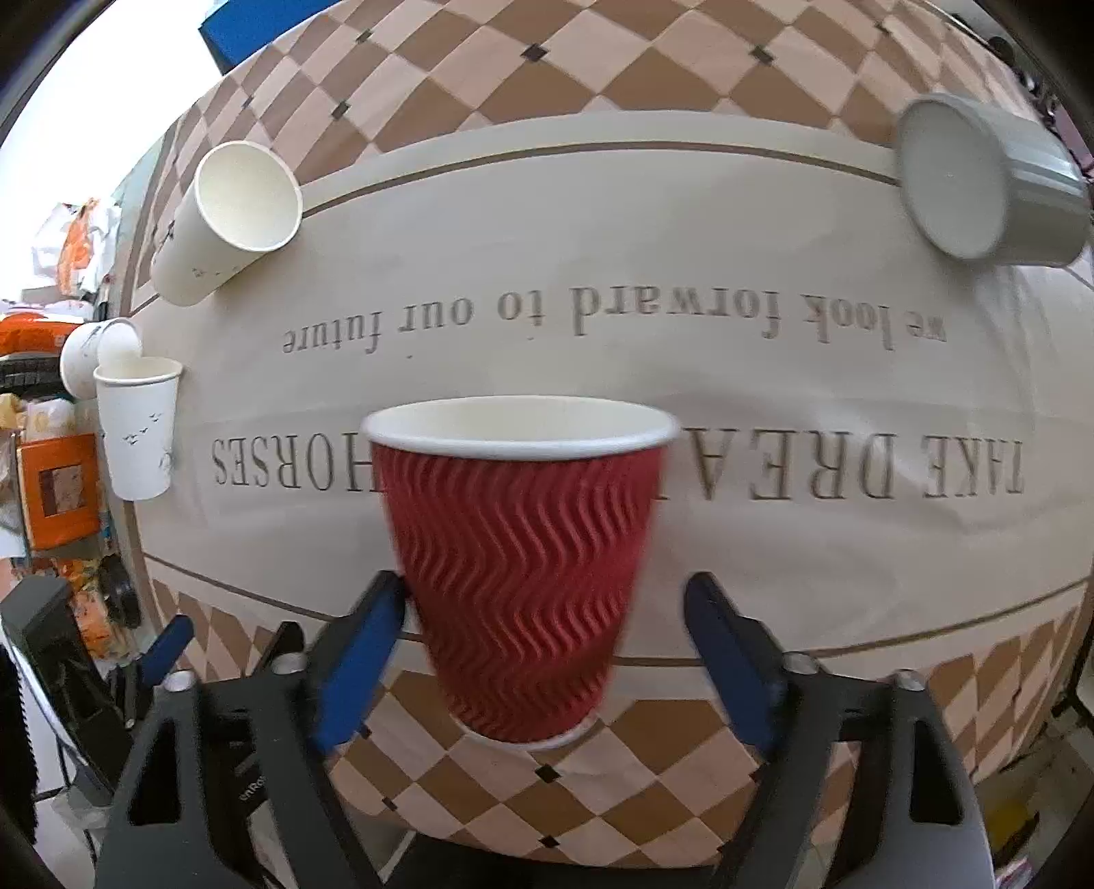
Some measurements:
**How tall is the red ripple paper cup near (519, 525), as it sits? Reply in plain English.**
I'd say 0.080 m.

